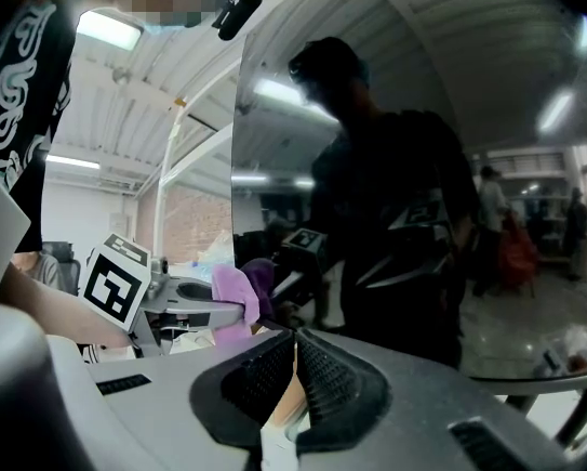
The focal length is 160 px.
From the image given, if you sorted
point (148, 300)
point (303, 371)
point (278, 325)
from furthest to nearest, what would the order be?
point (278, 325), point (148, 300), point (303, 371)

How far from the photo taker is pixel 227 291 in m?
0.202

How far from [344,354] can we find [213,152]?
584 millimetres

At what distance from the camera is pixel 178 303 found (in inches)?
6.07

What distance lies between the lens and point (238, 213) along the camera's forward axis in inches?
9.70

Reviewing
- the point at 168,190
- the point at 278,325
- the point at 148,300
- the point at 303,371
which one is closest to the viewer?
the point at 303,371

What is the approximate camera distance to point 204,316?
165 millimetres

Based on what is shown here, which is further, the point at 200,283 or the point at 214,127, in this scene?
the point at 214,127

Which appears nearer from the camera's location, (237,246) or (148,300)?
(148,300)

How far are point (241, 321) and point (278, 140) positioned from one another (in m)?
0.246

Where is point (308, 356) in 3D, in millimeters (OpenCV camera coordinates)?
(9, 71, 82)

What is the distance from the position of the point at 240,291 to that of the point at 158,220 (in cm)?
72.7

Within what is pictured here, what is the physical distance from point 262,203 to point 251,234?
0.156ft

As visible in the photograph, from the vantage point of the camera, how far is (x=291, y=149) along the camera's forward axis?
0.179m

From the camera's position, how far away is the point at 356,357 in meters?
0.060

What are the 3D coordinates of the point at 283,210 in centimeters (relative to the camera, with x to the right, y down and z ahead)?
(-1.1, -2.9, 18.7)

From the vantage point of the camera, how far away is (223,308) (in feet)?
0.602

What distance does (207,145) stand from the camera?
451 mm

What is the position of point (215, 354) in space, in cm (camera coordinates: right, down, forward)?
(-3.6, 5.4, 6.0)

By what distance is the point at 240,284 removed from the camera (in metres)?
0.207

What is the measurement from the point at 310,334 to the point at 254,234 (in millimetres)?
159

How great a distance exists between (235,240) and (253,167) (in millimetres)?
116
